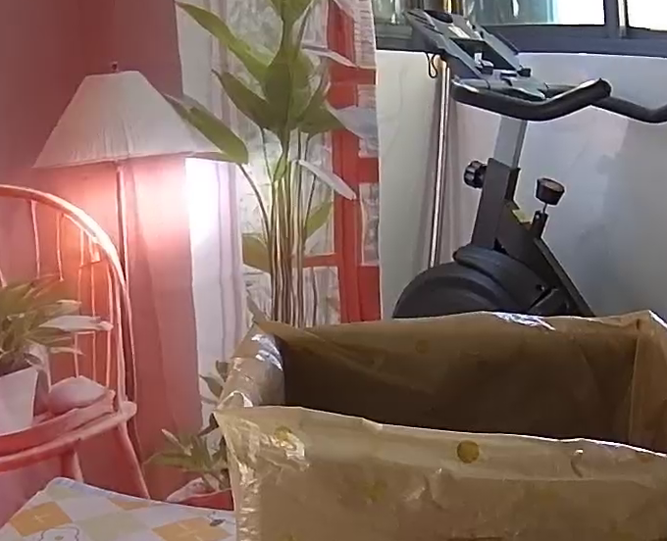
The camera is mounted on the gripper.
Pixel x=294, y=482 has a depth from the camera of 13.3 inches.
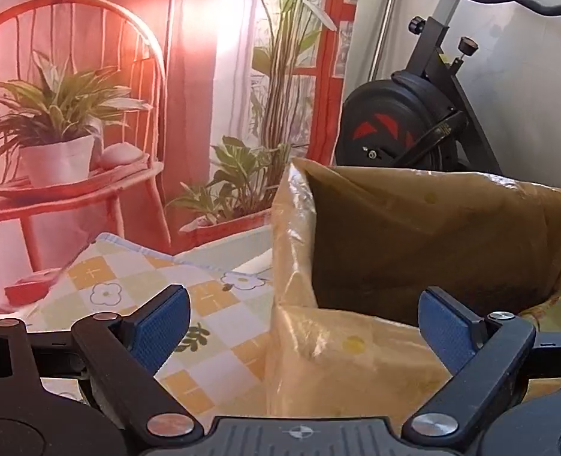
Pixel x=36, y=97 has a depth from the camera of 24.6 inches.
